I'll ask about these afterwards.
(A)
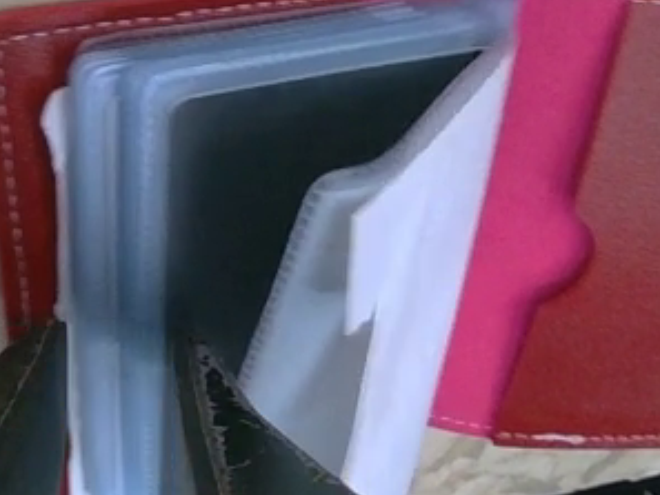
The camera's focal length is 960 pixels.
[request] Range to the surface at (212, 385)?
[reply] 11.6 cm
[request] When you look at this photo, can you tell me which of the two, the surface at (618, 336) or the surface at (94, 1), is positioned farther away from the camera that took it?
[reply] the surface at (618, 336)
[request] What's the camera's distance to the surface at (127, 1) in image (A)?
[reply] 12.9 cm
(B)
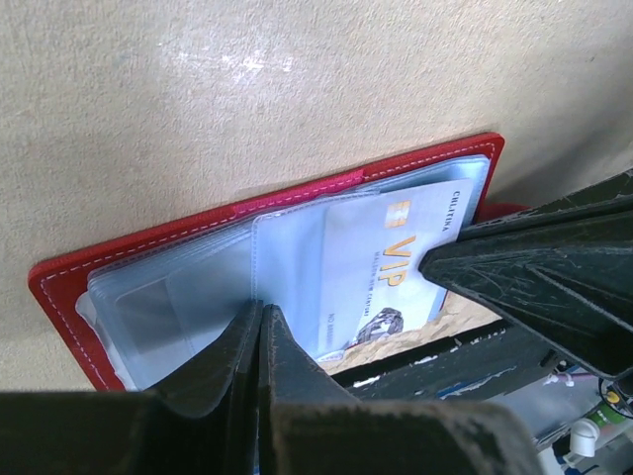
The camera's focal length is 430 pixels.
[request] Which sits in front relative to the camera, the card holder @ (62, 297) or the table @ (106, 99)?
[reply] the table
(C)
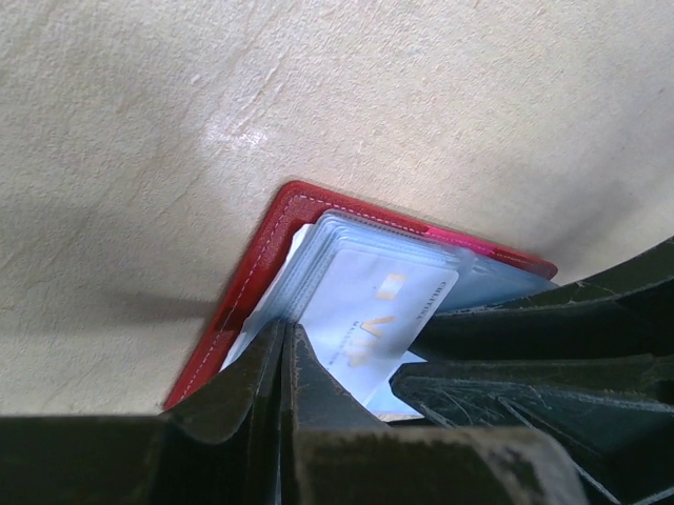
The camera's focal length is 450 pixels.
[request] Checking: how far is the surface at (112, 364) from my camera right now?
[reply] 13.6 cm
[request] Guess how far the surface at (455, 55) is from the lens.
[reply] 12.5 cm
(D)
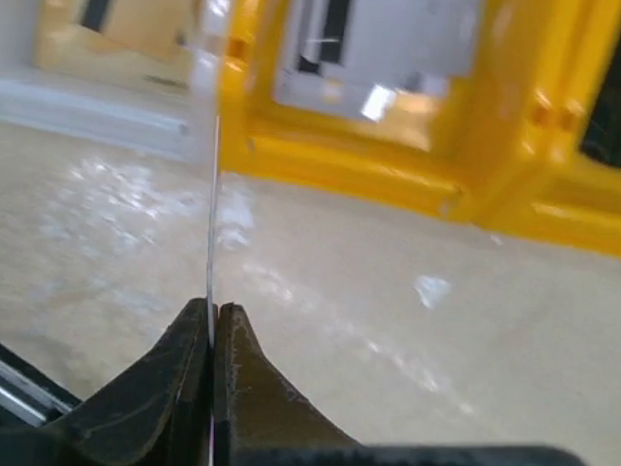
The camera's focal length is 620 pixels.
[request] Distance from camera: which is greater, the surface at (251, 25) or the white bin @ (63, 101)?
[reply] the white bin @ (63, 101)
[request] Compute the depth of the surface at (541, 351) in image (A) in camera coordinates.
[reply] 19.3 cm
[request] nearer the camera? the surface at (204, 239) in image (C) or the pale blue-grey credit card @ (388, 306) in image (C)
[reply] the surface at (204, 239) in image (C)
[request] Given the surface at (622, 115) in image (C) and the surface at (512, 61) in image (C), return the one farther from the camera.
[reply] the surface at (622, 115) in image (C)
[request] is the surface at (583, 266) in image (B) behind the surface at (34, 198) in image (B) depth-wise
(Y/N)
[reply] Y
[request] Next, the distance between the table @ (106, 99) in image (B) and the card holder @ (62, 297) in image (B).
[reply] 5.6 cm
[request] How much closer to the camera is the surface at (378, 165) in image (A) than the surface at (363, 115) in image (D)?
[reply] 18.0 cm
